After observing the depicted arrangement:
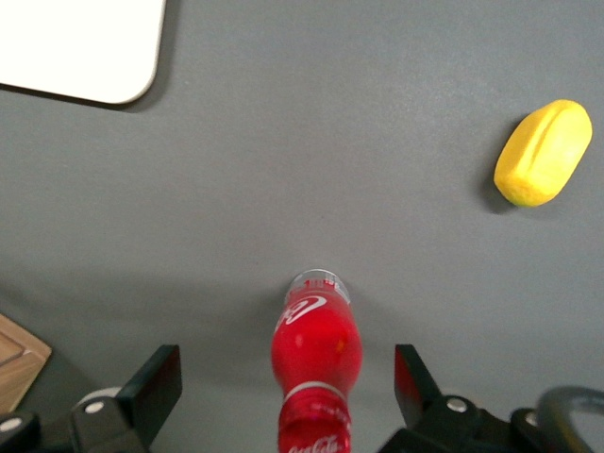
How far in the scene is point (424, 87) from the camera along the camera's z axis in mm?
290

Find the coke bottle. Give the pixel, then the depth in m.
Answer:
(315, 351), 0.174 m

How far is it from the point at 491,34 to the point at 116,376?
0.425 m

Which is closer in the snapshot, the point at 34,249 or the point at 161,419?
the point at 161,419

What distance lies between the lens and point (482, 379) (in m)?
0.312

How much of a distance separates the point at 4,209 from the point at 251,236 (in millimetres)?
214

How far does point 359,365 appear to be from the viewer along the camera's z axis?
18.6 centimetres

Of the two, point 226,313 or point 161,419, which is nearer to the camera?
point 161,419

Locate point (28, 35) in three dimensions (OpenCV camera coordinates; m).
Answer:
(-0.223, -0.154, 0.290)

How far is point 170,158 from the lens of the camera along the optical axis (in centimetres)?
30.0

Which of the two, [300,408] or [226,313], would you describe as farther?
[226,313]

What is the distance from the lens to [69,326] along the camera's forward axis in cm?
31.6

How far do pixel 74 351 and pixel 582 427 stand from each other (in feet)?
1.477

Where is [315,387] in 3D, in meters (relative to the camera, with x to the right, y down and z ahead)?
(0.004, 0.065, 0.146)

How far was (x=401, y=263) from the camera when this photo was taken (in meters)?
0.304

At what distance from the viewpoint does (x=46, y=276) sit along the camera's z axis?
31.2 cm

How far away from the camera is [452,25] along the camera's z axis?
11.22 inches

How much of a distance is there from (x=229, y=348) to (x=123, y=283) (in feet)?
0.353
